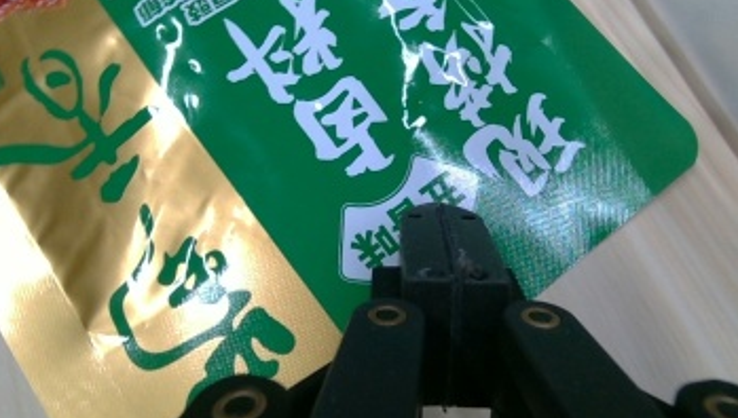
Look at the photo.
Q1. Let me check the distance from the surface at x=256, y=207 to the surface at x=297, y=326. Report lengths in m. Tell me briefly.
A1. Roughly 0.031 meters.

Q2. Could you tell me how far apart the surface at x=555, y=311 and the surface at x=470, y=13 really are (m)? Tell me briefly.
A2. 0.091 meters or so.

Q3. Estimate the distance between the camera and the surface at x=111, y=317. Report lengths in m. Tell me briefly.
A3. 0.108 meters, roughly.

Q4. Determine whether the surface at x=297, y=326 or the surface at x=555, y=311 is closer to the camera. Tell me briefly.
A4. The surface at x=555, y=311 is nearer the lens.

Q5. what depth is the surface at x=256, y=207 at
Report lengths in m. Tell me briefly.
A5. Estimated at 0.115 meters.

